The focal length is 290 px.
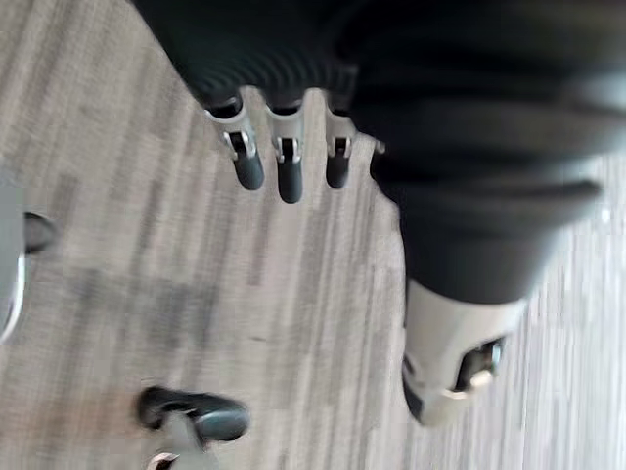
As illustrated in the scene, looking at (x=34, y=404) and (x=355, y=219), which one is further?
(x=355, y=219)

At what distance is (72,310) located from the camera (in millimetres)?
491

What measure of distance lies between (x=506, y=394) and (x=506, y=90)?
1.18m

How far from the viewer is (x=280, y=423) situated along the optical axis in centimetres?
63.5

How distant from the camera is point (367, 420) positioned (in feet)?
2.41

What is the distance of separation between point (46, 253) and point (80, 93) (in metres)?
0.28

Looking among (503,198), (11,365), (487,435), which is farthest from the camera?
(487,435)

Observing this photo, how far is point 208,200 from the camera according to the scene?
0.59 meters

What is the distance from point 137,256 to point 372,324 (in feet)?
1.78

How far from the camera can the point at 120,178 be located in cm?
52.9

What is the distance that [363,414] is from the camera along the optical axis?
730 millimetres

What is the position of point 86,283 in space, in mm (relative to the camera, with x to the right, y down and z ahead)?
(-399, 69, 501)

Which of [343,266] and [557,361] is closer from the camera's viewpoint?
[343,266]

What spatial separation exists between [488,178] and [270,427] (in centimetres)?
71.4

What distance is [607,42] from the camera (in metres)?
0.04

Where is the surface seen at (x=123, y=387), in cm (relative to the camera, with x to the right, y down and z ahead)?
(-34.6, 25.2, 51.5)

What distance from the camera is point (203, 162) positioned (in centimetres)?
58.9

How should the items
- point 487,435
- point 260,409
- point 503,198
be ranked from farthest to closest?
point 487,435 → point 260,409 → point 503,198

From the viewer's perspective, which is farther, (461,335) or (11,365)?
(11,365)

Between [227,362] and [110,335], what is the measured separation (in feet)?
0.69

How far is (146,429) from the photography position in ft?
1.72

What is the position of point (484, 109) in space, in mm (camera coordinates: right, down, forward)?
(25, -20, 46)

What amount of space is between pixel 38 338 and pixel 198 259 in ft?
0.88
